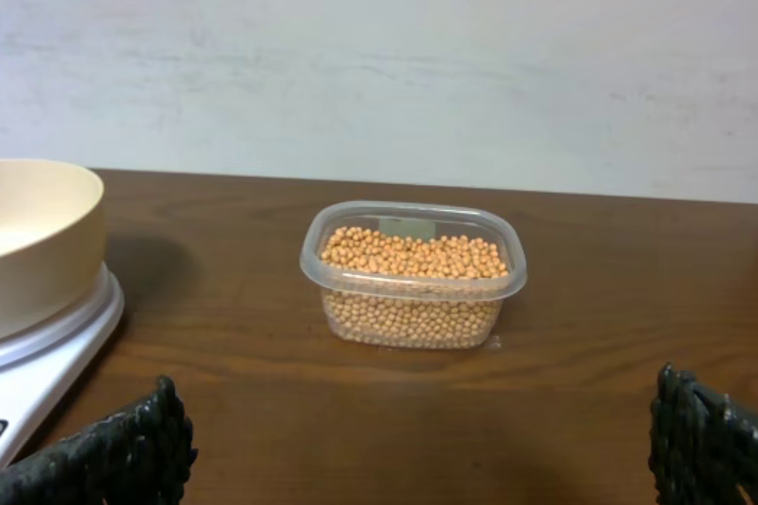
Query: Along the viewing direction, how far away is the scale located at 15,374? Use centimeters. Answer in JSON.
Result: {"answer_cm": 27.6}
Query: Which way to the bowl located at 28,210 from the tool tip, left or right? Answer in JSON.
Result: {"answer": "left"}
Query: The scale: left or right of the hand? Answer in JSON.
Result: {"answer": "left"}
Query: How far is the bowl located at 28,210 from me, looking through this camera? Use centimeters. Answer in JSON.
Result: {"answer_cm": 34.7}
